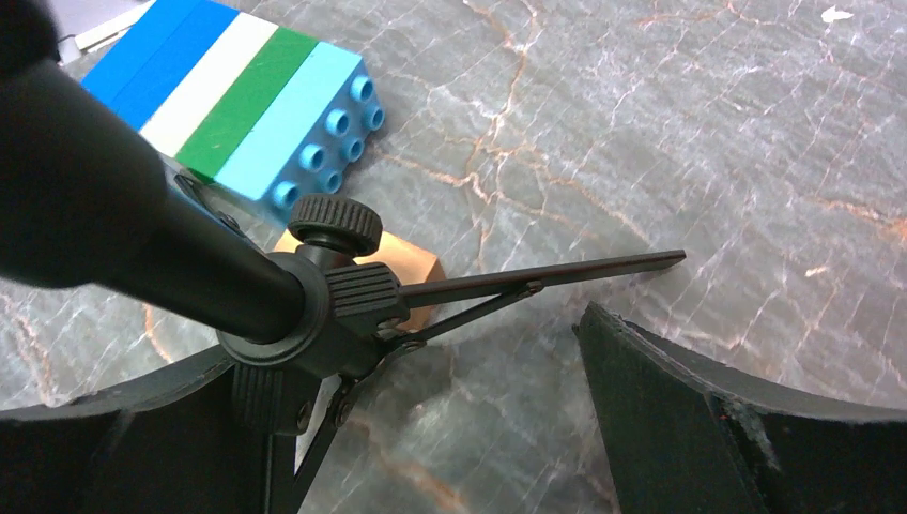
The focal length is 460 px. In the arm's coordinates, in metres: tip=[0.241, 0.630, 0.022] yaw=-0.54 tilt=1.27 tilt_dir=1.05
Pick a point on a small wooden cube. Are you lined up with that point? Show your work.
Small wooden cube: pixel (411, 261)
Going straight down, the gripper lands at: (446, 310)
Offset right in the image ≈ -0.009 m
Offset up in the image ≈ 0.010 m
Image right, in the arm's axes = (cos(yaw), sin(yaw)) = (cos(-0.54), sin(-0.54)) = (0.858, -0.514)
Image up, in the arm's axes = (-sin(yaw), cos(yaw)) = (0.514, 0.858)
Move = offset right · image right + offset up · image up = -0.009 · (0.858, -0.514) + 0.010 · (0.514, 0.858) = (-0.003, 0.013) m
New position = tip + move = (0.241, 0.630) + (-0.003, 0.013) = (0.238, 0.643) m
Length of the move = √((-0.003)² + 0.013²) = 0.013 m
Lined up (within 0.02 m)? 0.013 < 0.02, so yes
